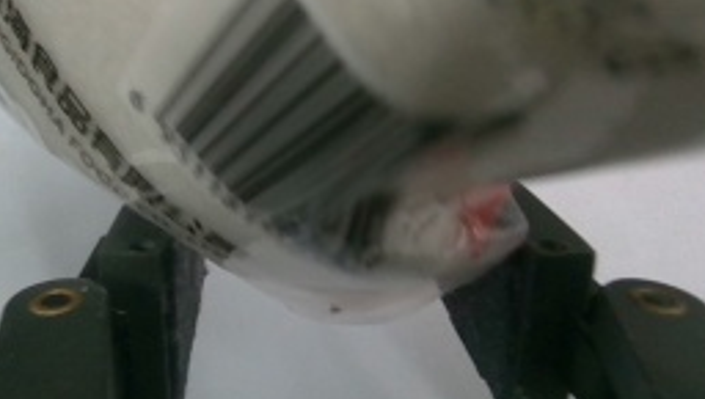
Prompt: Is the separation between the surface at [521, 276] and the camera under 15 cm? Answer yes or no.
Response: Yes

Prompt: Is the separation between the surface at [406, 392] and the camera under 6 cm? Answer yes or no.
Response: No

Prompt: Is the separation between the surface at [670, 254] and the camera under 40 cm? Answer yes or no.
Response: Yes

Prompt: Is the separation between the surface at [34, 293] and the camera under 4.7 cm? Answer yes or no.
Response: No

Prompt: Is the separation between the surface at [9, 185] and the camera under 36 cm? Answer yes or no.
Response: Yes

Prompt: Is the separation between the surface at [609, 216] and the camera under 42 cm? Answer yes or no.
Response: Yes

